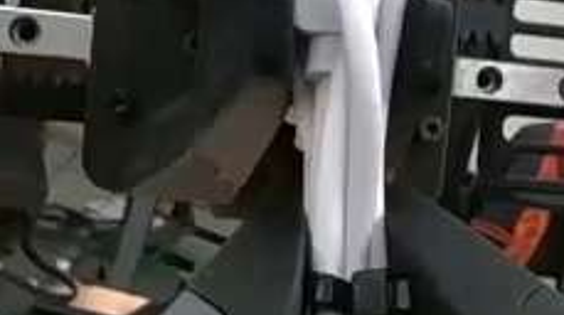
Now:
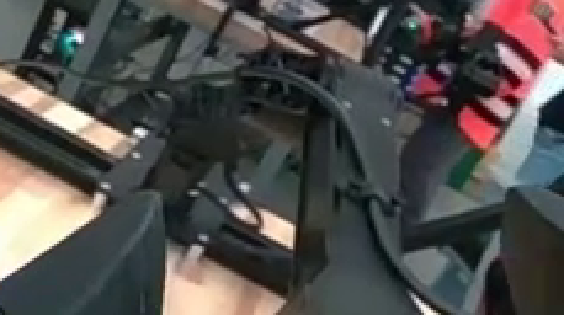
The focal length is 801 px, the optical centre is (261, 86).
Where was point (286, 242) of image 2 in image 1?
[119, 312]
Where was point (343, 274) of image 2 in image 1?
moved
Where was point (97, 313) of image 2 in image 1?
on the gripper
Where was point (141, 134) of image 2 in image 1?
out of view
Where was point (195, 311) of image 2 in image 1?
out of view
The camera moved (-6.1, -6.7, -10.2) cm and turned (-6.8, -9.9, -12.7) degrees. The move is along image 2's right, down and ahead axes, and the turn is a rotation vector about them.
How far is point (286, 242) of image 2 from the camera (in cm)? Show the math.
Same point in image 1: (119, 312)
Lens distortion: small
With the camera's turn undone = (119, 312) rotated by (6.8, 9.9, 12.7) degrees = (226, 190)
Parallax in x = 226 - 286 = -60 px
Pixels from centre = 226 - 261 = -35 px
Depth = (focal length * move right - pixels from centre * move ahead) / parallax = (801 * (-6.1) - (-35) * (-10.2)) / (-60) = (-4886.1 - 357) / (-60) = -5243.1 / (-60) = 87.4 cm
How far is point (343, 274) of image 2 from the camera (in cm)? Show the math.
Same point in image 1: it moved, so can't triangulate
Depth ~ 33.0 cm
